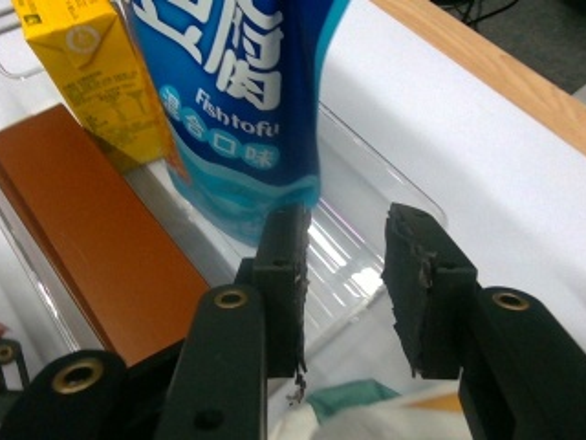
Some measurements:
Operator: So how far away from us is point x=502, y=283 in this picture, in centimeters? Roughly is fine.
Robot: Roughly 25 cm.
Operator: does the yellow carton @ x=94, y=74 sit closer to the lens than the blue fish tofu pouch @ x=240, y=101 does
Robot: No.
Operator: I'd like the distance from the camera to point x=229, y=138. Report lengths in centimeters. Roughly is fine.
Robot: Roughly 16 cm.
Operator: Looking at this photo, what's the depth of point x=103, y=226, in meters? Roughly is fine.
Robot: Roughly 0.19 m.
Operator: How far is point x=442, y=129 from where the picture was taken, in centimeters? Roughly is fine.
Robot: Roughly 31 cm.
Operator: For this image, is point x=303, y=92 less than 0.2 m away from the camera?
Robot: Yes.
